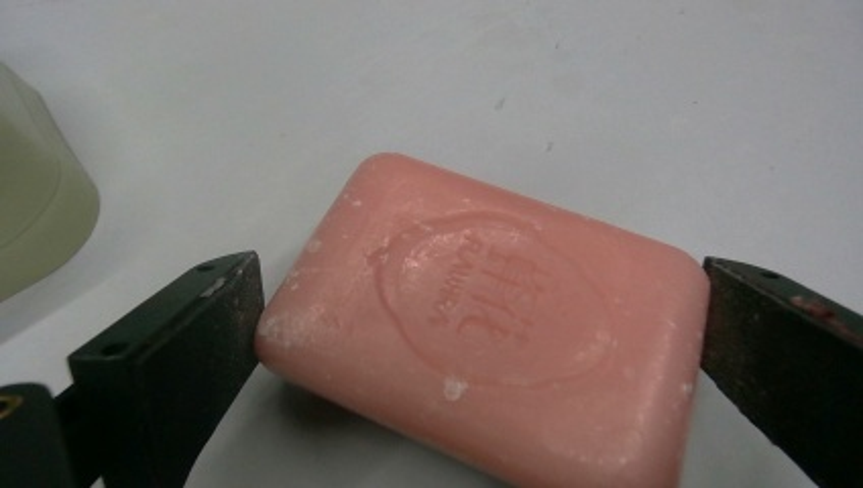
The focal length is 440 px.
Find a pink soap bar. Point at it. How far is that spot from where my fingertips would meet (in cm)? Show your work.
Where the fingertips would meet: pixel (469, 273), depth ≈ 11.4 cm
Pink soap bar: pixel (483, 318), depth ≈ 7.7 cm
Ahead = object depth − fingertip depth = 7.7 − 11.4 = -3.7 cm
Right of the fingertips ≈ -0.1 cm
Down from the fingertips ≈ 0.5 cm
Distance = √(ahead² + right² + down²) = √((-3.7)² + (-0.1)² + 0.5²) = 3.7 cm
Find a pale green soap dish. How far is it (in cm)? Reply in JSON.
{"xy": [49, 198], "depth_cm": 10.5}
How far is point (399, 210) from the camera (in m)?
0.09
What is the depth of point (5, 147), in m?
0.10
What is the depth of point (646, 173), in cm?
12.9
